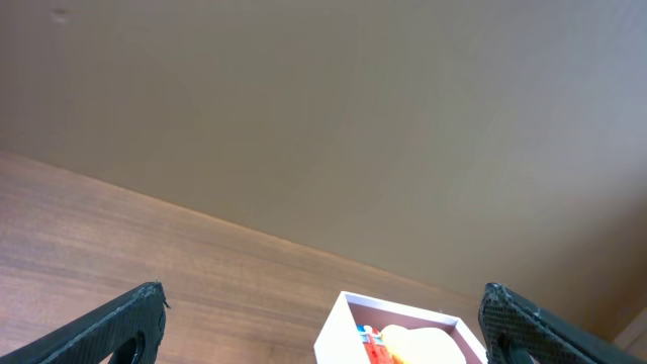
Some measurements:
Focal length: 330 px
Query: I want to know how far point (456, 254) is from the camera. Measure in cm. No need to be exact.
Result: 73 centimetres
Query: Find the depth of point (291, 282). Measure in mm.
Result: 537 millimetres
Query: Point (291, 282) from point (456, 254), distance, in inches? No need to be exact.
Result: 16 inches
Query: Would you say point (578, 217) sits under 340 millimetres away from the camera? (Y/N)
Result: N
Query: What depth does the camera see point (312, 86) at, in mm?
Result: 564 millimetres
